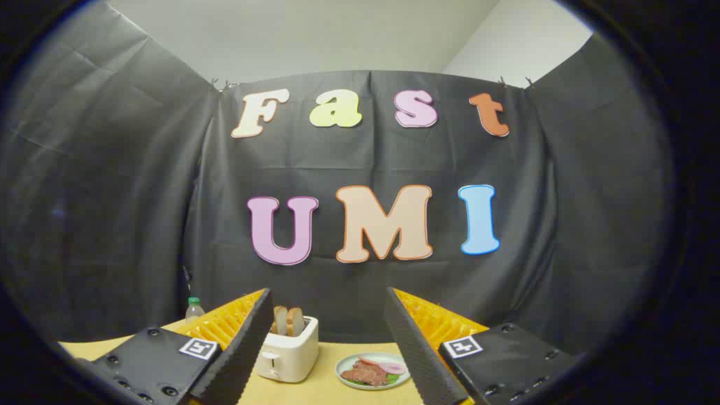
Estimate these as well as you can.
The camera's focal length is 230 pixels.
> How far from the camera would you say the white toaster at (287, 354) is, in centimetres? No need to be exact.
37 centimetres
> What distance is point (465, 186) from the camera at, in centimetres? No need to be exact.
85 centimetres
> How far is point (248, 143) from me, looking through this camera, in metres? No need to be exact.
0.96 metres
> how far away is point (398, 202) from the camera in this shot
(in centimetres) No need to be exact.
85 centimetres
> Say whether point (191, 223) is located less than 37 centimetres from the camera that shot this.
No
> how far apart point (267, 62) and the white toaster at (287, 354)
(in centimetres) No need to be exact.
262 centimetres
